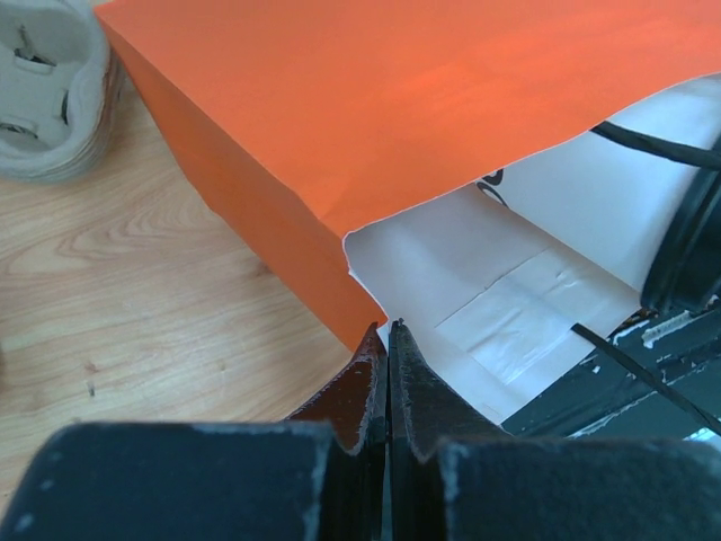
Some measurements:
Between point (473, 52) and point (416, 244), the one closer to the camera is point (473, 52).
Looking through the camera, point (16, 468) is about 13 in away.
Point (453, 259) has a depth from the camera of 9 in.
